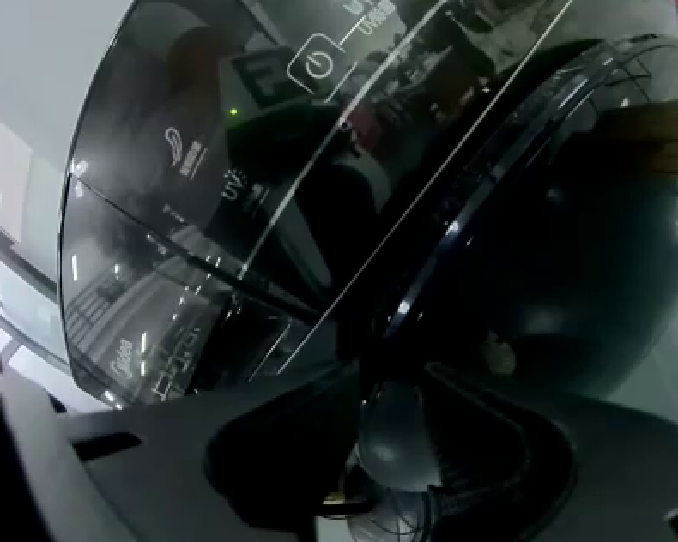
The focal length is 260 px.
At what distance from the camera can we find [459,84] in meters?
0.07

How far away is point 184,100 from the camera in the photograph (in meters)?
0.07

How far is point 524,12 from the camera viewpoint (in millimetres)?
55

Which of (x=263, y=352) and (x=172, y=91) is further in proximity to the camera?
(x=263, y=352)

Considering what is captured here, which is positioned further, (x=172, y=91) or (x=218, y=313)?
(x=218, y=313)

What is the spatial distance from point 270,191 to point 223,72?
42 millimetres

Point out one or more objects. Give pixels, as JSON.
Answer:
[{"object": "dark round glass door", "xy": [593, 230]}]

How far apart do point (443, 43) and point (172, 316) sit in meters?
0.16

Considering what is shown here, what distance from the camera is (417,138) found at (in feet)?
0.27

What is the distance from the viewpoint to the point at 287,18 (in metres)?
0.06

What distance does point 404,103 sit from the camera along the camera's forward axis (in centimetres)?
7.5

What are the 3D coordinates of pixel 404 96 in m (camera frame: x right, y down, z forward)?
(0.020, -0.058, 0.073)

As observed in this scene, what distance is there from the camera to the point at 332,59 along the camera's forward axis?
0.219 ft

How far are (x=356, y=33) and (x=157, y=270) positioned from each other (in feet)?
0.38

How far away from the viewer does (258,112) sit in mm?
74

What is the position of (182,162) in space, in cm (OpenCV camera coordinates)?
(-5.5, -3.5, 8.1)

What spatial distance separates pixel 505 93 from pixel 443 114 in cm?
2.9
